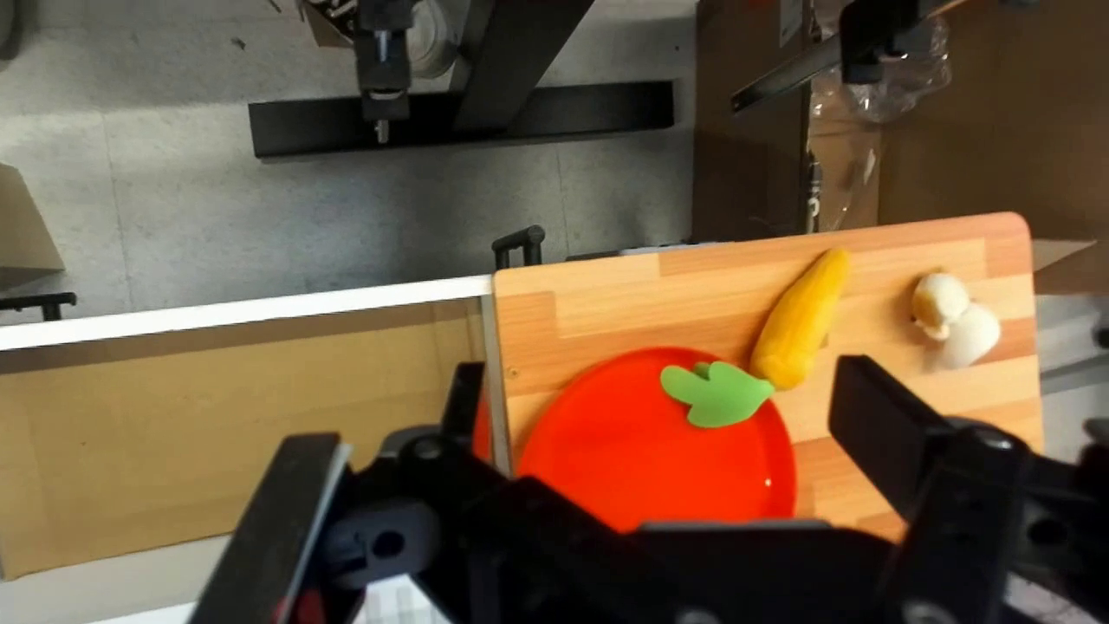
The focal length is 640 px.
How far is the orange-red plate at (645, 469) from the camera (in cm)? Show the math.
Physical size: about 17.0 cm
Opposite edges: (525, 449), (784, 428)
Size in pixels = sqrt((784 - 525)^2 + (449 - 428)^2) = 260 px
Depth = focal length * physical size / size in pixels = 640 * 17.0 / 260 = 41.8 cm
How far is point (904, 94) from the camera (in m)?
1.010
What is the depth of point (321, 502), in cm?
9.4
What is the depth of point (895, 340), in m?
0.443
